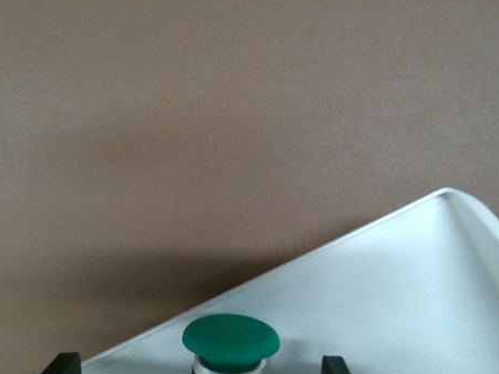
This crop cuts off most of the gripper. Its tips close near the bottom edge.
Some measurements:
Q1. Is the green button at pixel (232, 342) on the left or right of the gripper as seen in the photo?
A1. right

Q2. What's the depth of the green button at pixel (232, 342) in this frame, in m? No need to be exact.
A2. 0.17

